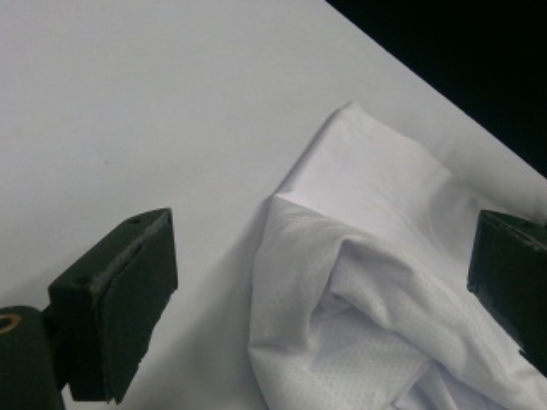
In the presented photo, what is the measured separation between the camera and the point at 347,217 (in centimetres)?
21.4

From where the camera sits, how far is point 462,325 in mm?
128

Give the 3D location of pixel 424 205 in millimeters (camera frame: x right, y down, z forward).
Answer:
(109, 1, 261)

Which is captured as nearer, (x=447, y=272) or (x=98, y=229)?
(x=98, y=229)

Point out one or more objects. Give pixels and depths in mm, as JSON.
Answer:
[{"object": "garment", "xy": [373, 195], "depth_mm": 240}]

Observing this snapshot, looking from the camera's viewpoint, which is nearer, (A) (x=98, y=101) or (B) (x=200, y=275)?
(B) (x=200, y=275)

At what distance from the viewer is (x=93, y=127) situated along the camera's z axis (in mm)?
171

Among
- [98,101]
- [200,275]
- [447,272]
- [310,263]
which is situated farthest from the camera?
[447,272]

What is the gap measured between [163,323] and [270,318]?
0.037m

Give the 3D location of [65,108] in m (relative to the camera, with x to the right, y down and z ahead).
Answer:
(-0.093, -0.044, 0.171)

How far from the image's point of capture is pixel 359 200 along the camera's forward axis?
0.230 m

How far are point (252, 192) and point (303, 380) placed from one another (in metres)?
0.096

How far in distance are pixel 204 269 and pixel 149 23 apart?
182 mm

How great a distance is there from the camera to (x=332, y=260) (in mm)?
122

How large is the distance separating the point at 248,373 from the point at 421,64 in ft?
1.538

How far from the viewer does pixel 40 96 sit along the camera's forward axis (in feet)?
0.553

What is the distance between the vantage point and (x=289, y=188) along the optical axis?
0.683 ft

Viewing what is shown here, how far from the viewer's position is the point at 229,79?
249 millimetres
